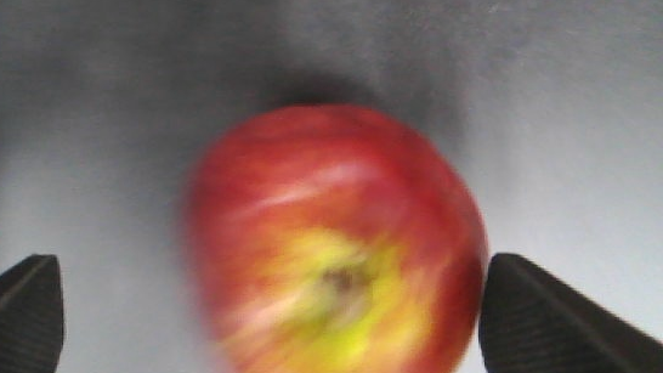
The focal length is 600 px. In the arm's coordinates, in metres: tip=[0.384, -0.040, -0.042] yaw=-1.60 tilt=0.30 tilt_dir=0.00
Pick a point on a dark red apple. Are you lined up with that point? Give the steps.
Dark red apple: pixel (338, 241)
Spot straight below the gripper: (276, 300)
Offset right in the picture ≈ 0.012 m
Offset up in the picture ≈ 0.013 m
Picture right, in the arm's axes = (cos(yaw), sin(yaw)) = (cos(-1.60), sin(-1.60)) = (-0.029, -1.000)
Picture up, in the arm's axes = (-sin(yaw), cos(yaw)) = (1.000, -0.029)
Move = offset right × picture right + offset up × picture up = 0.012 × (-0.029, -1.000) + 0.013 × (1.000, -0.029) = (0.013, -0.012) m
New position = tip + move = (0.384, -0.040) + (0.013, -0.012) = (0.397, -0.052) m
Length of the move = √(0.013² + (-0.012)²) = 0.018 m
Lined up (within 0.02 m)? 0.018 < 0.02, so yes
